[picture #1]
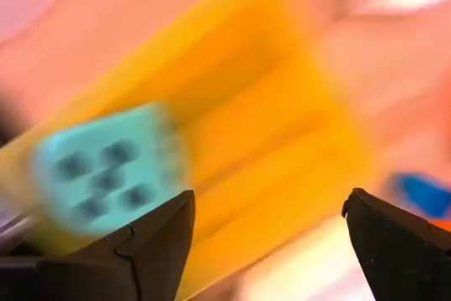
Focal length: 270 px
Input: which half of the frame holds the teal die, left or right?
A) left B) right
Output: A) left
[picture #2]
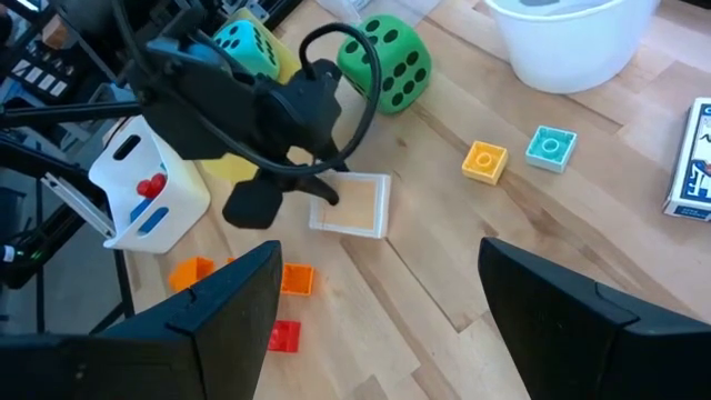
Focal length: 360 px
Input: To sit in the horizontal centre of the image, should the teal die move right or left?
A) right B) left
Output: A) right
